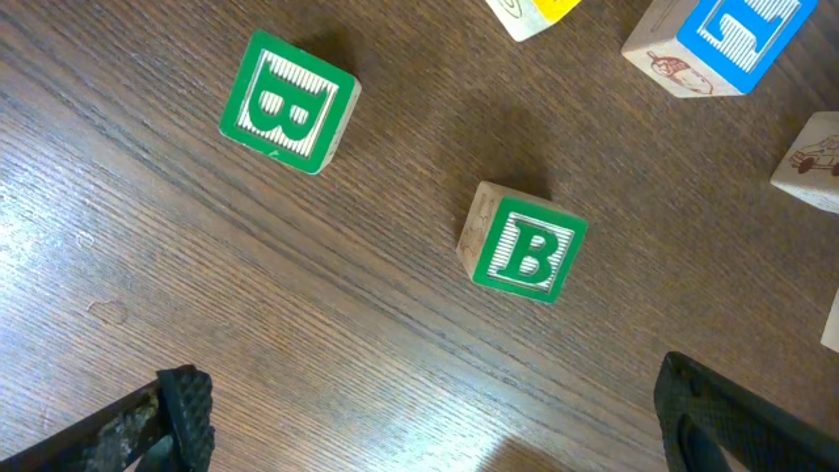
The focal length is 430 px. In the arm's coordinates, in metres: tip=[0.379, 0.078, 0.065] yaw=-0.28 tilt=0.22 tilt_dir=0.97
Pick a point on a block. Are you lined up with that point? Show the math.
Block: pixel (295, 93)
Where the gripper would land: (404, 277)
Gap right in the image ≈ -0.031 m
Gap up in the image ≈ 0.066 m
Image right, in the arm's axes = (cos(yaw), sin(yaw)) = (cos(-0.28), sin(-0.28)) = (0.961, -0.276)
Image up, in the arm's axes = (-sin(yaw), cos(yaw)) = (0.276, 0.961)
Move = gap right × image right + gap up × image up = -0.031 × (0.961, -0.276) + 0.066 × (0.276, 0.961) = (-0.012, 0.072) m
New position = tip + move = (0.379, 0.078) + (-0.012, 0.072) = (0.367, 0.150) m
Distance to move = √((-0.012)² + 0.072²) = 0.073 m
Lined up (within 0.02 m)? 0.073 ≥ 0.02, so no
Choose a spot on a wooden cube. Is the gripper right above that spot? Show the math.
Wooden cube: pixel (540, 19)
Where the gripper would land: (404, 277)
Gap right in the image ≈ 0.037 m
Gap up in the image ≈ 0.087 m
Image right, in the arm's axes = (cos(yaw), sin(yaw)) = (cos(-0.28), sin(-0.28)) = (0.961, -0.276)
Image up, in the arm's axes = (-sin(yaw), cos(yaw)) = (0.276, 0.961)
Move = gap right × image right + gap up × image up = 0.037 × (0.961, -0.276) + 0.087 × (0.276, 0.961) = (0.060, 0.073) m
New position = tip + move = (0.379, 0.078) + (0.060, 0.073) = (0.439, 0.151) m
Distance to move = √(0.060² + 0.073²) = 0.094 m
Lined up (within 0.02 m)? 0.094 ≥ 0.02, so no
